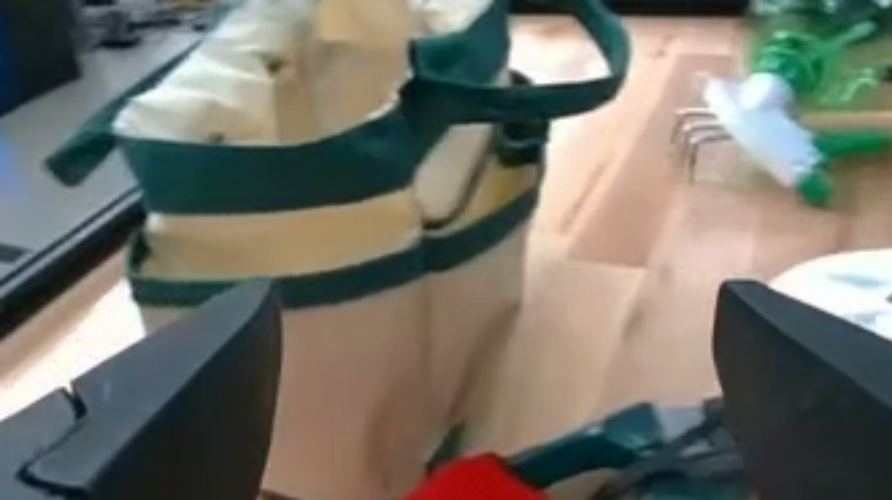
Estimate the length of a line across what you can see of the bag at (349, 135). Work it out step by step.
True span ~ 16.9 cm
Edge pixels: (248, 2), (501, 333)
Apparent span = sqrt((501 - 248)**2 + (333 - 2)**2) = 417 px
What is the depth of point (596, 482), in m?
0.274
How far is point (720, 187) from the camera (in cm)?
46.0
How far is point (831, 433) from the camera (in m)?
0.082
